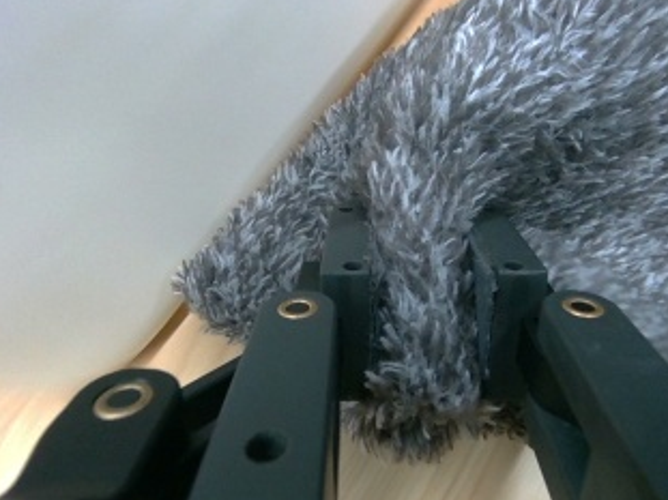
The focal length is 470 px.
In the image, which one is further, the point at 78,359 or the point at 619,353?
the point at 78,359

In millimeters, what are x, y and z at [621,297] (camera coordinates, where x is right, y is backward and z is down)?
(63, -95, 10)

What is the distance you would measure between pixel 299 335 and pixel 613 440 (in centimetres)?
4.3

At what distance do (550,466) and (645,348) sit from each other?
23mm

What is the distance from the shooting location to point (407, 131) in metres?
0.10

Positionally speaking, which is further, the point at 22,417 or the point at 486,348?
the point at 22,417

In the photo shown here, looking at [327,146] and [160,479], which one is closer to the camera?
[160,479]

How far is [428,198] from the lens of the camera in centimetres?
9.4

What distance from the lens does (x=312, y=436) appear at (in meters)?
0.05

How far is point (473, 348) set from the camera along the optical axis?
3.47 inches

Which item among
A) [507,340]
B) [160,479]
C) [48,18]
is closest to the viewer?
[160,479]

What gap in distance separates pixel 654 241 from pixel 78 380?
162 mm

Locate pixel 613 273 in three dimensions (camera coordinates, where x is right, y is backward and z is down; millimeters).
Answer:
(62, -98, 5)

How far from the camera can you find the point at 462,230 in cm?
9.4

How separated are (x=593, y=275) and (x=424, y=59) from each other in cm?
6.1

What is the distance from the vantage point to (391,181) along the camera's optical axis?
96mm

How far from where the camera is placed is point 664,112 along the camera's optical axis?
0.10 metres

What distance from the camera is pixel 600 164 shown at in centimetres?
10.4

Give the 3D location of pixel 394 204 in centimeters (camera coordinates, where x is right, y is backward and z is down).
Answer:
(1.3, -9.5, -0.9)

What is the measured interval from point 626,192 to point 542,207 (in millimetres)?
20

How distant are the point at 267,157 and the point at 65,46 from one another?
0.06 meters

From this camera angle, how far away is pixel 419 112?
0.318ft

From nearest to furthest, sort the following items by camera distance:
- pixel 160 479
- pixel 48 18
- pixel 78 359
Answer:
pixel 160 479 < pixel 48 18 < pixel 78 359
